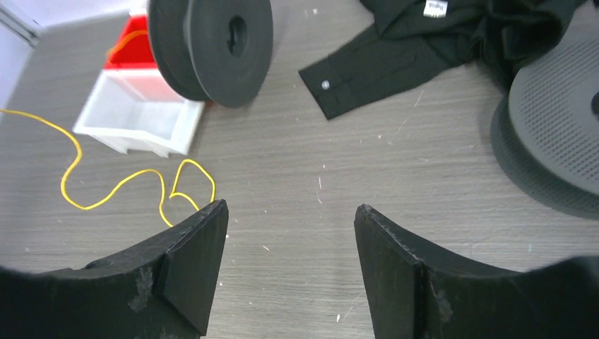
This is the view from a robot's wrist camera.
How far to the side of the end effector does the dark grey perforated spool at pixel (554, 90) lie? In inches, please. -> 11.1 in to the right
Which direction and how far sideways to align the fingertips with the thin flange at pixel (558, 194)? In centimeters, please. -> 30.2 cm to the right
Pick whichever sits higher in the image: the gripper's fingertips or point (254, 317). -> the gripper's fingertips
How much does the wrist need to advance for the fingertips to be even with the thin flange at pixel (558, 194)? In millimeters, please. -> 119 mm
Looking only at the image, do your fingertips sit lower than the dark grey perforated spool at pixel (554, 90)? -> yes
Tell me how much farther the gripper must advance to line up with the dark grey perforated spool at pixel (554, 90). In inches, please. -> 7.6 in
